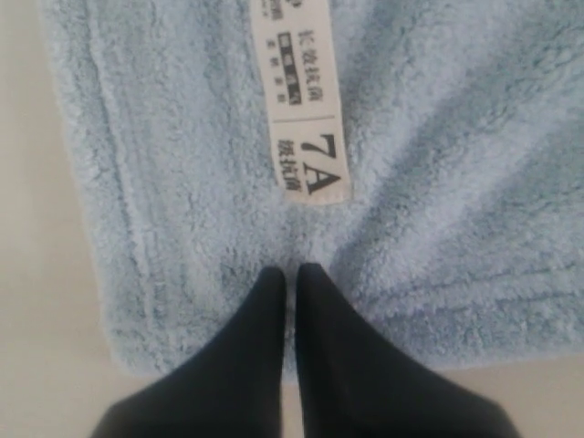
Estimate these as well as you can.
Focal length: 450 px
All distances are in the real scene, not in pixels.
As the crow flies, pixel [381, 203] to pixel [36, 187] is 11.1 cm.
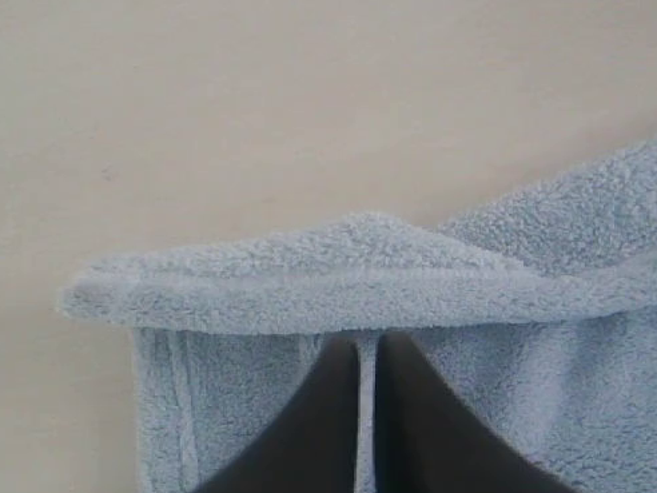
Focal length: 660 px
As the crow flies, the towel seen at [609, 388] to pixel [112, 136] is 22.8 cm.
